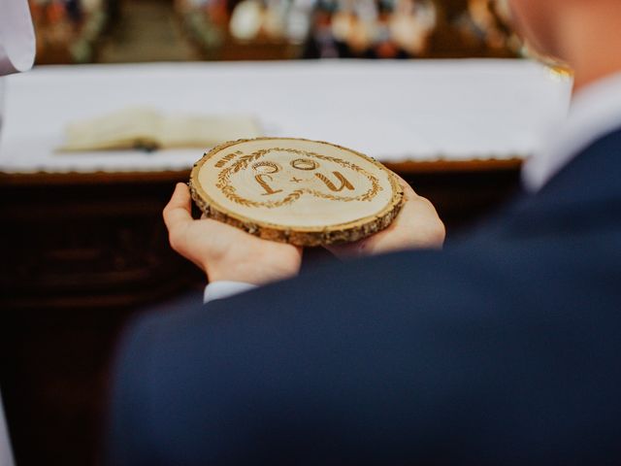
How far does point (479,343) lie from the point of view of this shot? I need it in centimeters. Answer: 67
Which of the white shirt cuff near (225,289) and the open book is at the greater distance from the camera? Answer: open book
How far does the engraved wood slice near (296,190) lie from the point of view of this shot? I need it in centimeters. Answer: 102
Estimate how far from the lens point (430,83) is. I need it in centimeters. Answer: 217
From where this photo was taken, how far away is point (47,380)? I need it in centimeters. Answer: 168
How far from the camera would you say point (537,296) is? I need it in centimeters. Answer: 68
